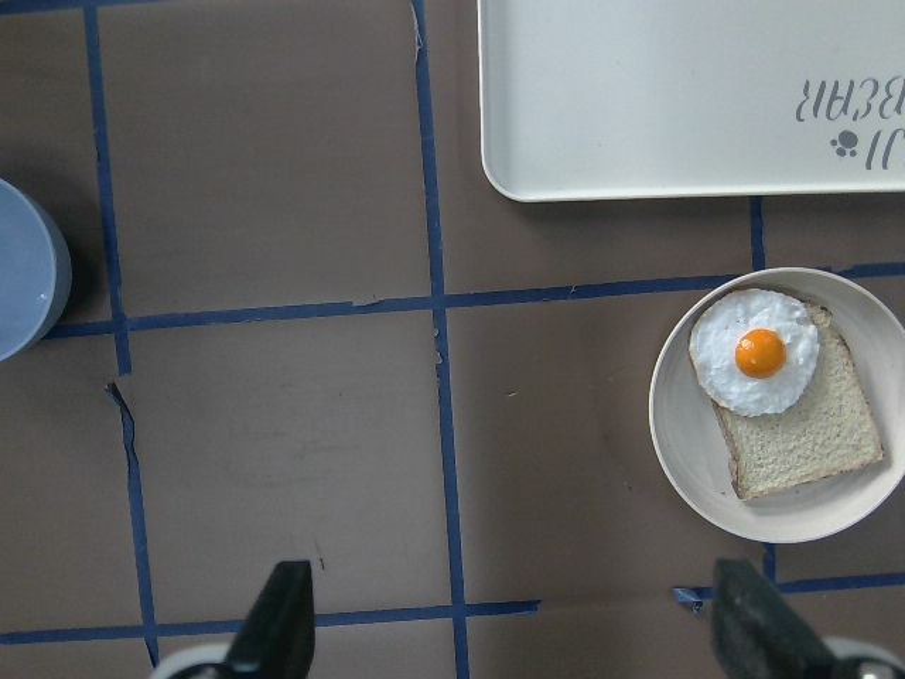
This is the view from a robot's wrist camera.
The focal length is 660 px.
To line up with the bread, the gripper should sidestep right.
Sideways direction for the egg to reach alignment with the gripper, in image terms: left.
